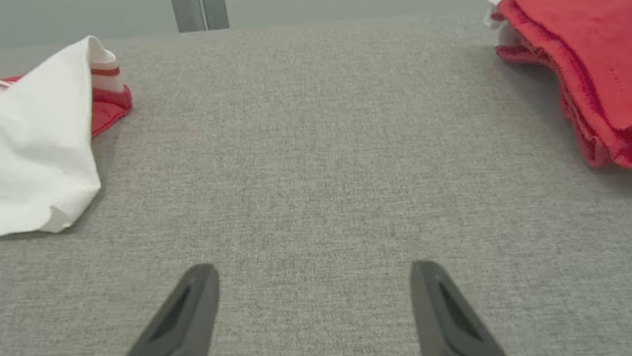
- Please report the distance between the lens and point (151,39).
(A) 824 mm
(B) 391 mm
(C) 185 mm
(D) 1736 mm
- B
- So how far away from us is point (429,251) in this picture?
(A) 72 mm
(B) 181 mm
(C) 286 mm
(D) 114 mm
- B
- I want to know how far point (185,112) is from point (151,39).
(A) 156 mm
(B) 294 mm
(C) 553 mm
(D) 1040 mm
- A
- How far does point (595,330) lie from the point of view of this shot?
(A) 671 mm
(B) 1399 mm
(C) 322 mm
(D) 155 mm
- D
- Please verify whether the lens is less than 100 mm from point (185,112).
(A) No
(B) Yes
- A
